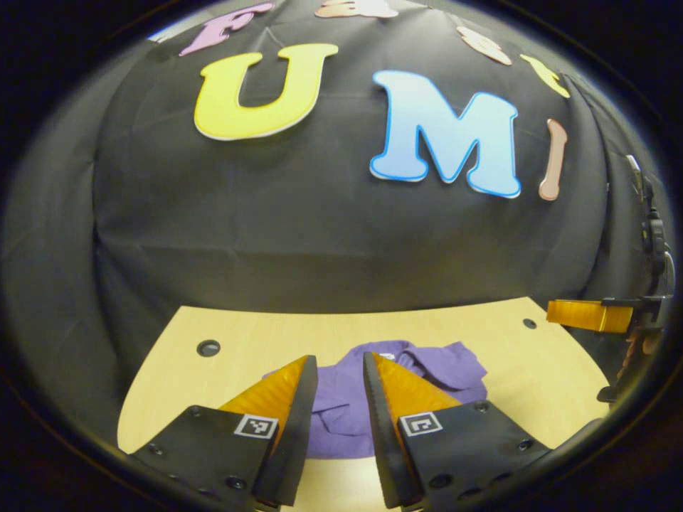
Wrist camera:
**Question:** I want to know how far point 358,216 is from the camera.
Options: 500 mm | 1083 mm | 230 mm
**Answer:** 500 mm

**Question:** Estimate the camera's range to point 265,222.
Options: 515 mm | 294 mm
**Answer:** 515 mm

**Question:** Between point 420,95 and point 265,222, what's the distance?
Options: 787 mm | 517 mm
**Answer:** 517 mm

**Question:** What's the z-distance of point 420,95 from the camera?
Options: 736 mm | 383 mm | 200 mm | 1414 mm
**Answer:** 383 mm

